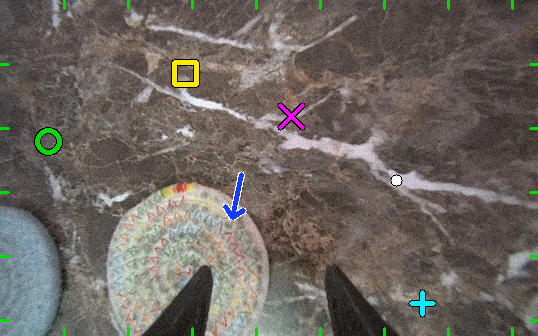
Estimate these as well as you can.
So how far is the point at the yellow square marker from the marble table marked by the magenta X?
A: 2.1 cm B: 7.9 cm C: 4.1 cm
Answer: B: 7.9 cm
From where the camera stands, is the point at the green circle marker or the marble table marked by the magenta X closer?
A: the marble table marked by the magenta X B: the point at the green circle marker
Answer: A: the marble table marked by the magenta X
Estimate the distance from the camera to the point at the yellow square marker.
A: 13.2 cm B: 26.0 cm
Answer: A: 13.2 cm
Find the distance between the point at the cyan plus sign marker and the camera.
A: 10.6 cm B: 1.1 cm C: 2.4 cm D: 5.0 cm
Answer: A: 10.6 cm
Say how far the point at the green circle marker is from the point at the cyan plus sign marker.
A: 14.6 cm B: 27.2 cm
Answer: B: 27.2 cm
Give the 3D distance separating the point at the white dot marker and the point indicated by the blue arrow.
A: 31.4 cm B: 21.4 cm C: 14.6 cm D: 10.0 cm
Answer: D: 10.0 cm
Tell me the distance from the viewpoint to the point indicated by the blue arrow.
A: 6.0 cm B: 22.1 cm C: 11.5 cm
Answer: C: 11.5 cm
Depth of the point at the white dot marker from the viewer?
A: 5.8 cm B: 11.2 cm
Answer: B: 11.2 cm
